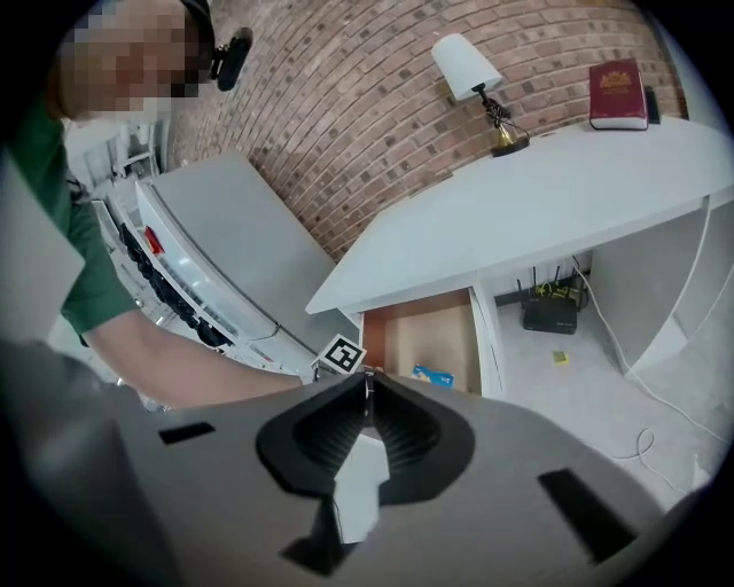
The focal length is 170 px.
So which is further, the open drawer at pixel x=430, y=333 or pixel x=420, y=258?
The open drawer at pixel x=430, y=333
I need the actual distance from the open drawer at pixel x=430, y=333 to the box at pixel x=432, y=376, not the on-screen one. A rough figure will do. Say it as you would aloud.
Twelve centimetres
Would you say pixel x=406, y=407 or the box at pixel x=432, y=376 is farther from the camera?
The box at pixel x=432, y=376
